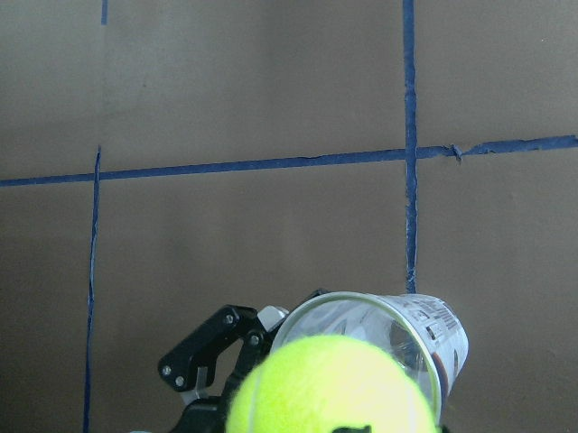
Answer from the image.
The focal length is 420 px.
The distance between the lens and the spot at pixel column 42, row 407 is fifty-six centimetres.
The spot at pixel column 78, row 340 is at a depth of fifty-four centimetres.
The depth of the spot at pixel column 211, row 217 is forty-six centimetres.
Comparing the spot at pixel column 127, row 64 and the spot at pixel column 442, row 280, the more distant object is the spot at pixel column 127, row 64.
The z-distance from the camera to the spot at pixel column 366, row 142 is forty centimetres.
